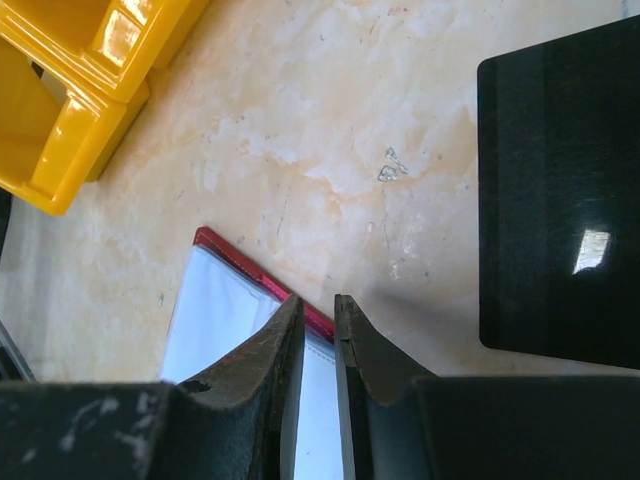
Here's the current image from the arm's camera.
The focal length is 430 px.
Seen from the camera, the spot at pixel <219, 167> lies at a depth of 8.7 inches.
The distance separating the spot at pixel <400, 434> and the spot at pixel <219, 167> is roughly 7.6 inches.
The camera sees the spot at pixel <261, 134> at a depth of 7.8 inches.
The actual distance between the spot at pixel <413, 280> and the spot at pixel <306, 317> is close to 2.0 inches.
